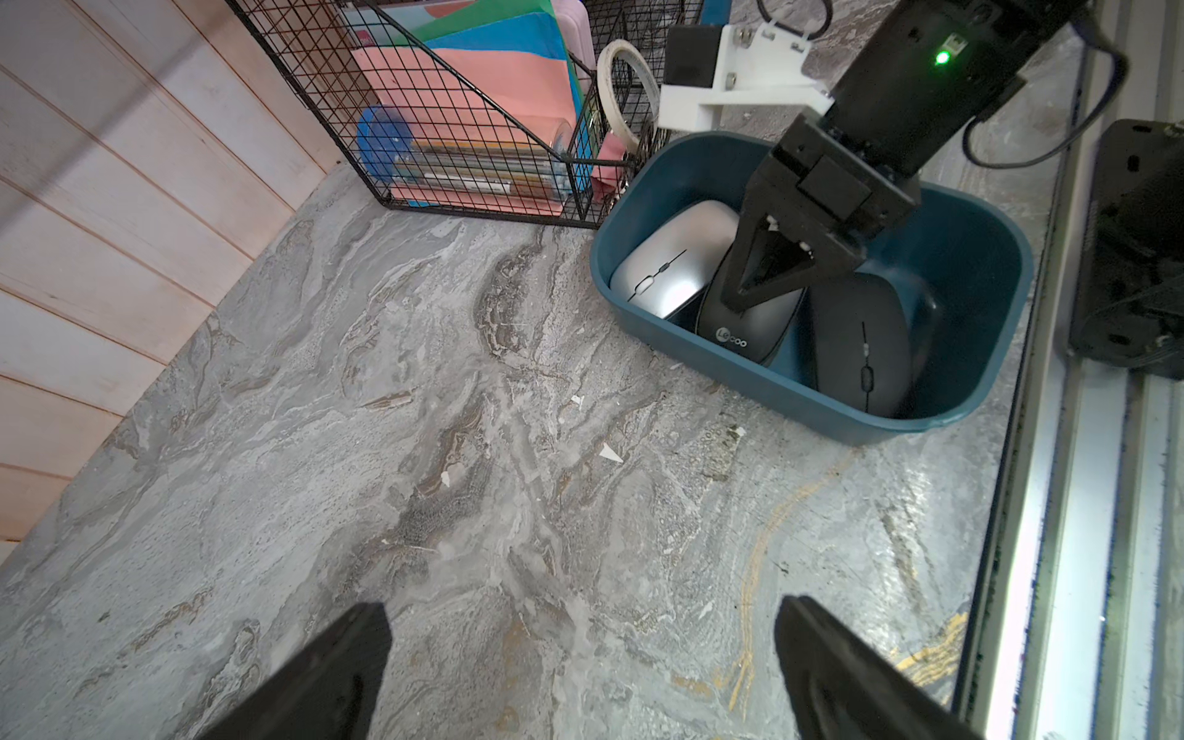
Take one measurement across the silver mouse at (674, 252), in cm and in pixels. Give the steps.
Physical size ≈ 5.5 cm
Endpoints: (655, 230), (704, 286)
Size in the image = √((704 - 655)² + (286 - 230)²) = 74 px
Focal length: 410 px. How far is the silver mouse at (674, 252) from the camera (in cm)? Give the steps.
Depth = focal length · physical size / size in the image = 410 · 5.5 / 74 = 30.5 cm
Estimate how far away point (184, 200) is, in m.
0.43
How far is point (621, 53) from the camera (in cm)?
37.5
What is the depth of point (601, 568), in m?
0.28
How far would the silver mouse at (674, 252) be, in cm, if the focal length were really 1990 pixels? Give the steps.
Depth = focal length · physical size / size in the image = 1990 · 5.5 / 74 = 147.9 cm
